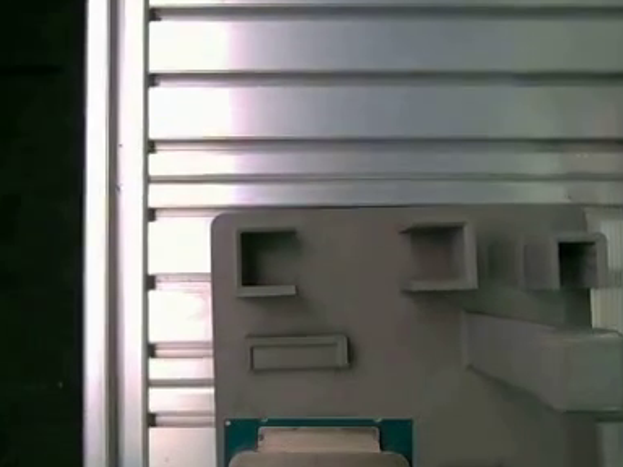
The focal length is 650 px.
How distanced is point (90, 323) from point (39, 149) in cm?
93.8

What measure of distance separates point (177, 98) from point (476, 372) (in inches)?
9.26

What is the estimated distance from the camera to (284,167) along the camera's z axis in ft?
1.246

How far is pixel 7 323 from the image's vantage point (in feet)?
3.847

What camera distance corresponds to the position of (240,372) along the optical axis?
362 millimetres

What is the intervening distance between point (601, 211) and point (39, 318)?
1.056m

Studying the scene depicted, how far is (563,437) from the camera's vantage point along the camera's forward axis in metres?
0.371

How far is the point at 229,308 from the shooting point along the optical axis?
36.5 centimetres

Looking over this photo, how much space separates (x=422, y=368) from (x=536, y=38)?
0.207 meters

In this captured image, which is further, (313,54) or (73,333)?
(73,333)

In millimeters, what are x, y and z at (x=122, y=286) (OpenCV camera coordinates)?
(-110, 31, 370)

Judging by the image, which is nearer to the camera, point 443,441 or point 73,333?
point 443,441

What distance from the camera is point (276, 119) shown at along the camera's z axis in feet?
1.249

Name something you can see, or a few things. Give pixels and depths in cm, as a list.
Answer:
- slatted metal table [412,18]: 38.9 cm
- grey plastic fixture block [412,326]: 36.9 cm

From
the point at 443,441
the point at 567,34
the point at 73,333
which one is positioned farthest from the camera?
the point at 73,333

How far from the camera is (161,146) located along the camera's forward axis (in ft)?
1.245

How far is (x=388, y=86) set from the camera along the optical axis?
1.263ft

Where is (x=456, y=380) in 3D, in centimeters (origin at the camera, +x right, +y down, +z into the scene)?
(8.3, 8.4, 36.9)
